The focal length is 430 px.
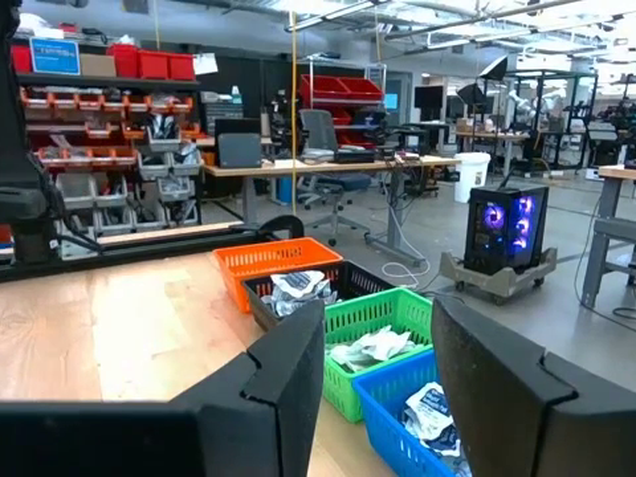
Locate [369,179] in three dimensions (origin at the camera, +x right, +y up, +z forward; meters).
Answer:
(0.383, 0.437, 3.183)

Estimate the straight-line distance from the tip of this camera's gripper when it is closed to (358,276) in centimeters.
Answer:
44.6

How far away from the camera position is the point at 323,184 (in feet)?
10.17

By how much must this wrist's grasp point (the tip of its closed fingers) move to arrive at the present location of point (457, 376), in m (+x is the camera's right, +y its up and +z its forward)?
(0.014, -0.009, -0.022)

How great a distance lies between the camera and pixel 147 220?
7.265ft

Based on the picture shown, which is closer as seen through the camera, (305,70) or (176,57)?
(176,57)

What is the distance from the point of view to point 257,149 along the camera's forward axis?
2.26 m

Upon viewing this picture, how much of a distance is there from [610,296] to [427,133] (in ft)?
7.76

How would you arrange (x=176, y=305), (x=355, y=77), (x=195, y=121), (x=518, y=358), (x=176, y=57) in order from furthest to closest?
(x=355, y=77) → (x=195, y=121) → (x=176, y=57) → (x=176, y=305) → (x=518, y=358)

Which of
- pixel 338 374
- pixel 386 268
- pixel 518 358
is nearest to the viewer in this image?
pixel 518 358

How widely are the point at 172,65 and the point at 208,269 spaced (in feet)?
5.53

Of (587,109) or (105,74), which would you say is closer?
(105,74)

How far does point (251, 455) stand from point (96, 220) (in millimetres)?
2301

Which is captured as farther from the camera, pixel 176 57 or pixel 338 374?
pixel 176 57

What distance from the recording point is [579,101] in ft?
15.02

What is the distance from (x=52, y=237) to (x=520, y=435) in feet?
2.45

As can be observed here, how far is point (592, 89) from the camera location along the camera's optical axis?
14.911 ft

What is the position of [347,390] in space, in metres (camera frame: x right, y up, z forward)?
(0.024, -0.120, 0.339)

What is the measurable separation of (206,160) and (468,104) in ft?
11.08

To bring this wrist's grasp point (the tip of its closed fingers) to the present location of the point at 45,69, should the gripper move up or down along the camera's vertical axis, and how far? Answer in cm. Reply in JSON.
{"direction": "up", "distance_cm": 69.6}

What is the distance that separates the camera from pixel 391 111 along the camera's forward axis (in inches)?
192.25

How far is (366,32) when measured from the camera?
4815 mm

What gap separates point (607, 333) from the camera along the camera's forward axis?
1.95 m

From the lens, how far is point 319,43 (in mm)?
4795

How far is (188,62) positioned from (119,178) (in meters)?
0.65

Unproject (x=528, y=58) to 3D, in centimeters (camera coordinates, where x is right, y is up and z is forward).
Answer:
(241.5, 206.2, 481.2)

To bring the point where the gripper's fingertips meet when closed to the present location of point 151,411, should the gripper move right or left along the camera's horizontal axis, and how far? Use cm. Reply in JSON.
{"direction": "left", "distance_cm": 2.9}
